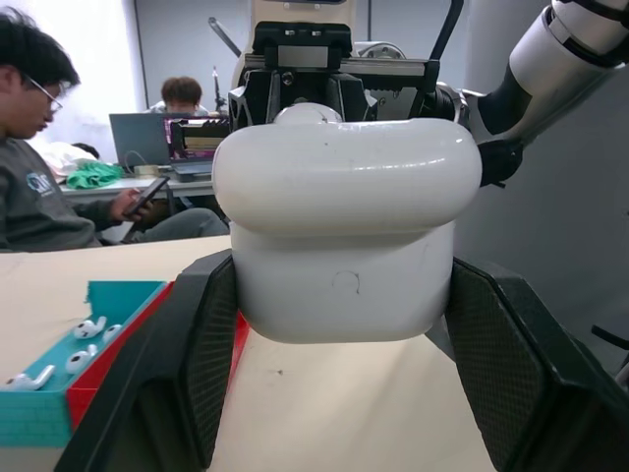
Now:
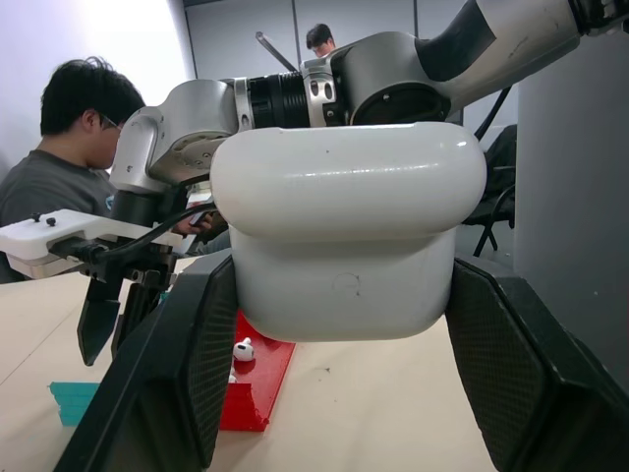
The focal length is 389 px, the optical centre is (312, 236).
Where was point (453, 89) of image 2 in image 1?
moved
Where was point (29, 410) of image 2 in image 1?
out of view
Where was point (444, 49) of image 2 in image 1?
moved
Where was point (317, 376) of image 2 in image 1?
[269, 379]
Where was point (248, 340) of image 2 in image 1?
hidden
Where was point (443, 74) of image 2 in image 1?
moved
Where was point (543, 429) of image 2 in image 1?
on the gripper
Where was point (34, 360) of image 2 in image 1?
out of view
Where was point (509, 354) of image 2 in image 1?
on the gripper
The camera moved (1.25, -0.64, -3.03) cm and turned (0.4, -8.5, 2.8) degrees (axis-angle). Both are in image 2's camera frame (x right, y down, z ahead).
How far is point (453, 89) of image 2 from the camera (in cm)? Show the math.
In image 1: it moved, so can't triangulate
Depth by eye ~ 25.7 cm
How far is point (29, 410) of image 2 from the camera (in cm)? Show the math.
In image 1: out of view, so can't triangulate
Depth by eye ~ 31.2 cm
